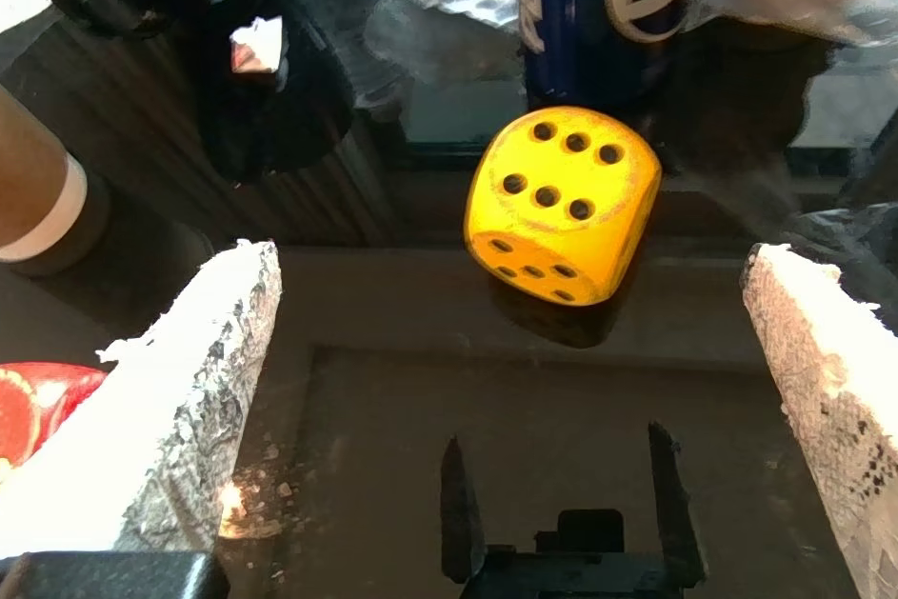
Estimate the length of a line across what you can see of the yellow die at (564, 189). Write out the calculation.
Real span: about 6.6 cm
Edges: (521, 290), (598, 112)
Span in pixels = sqrt((598 - 521)^2 + (290 - 112)^2) = 194 px
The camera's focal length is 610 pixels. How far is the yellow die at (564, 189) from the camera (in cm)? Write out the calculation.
Distance = focal length * real span / span in pixels = 610 * 6.6 / 194 = 20.8 cm
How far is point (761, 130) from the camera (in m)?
0.239
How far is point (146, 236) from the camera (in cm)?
28.1
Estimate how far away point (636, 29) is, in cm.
22.3
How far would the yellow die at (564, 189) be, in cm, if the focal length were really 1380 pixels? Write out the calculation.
Distance = focal length * real span / span in pixels = 1380 * 6.6 / 194 = 46.9 cm
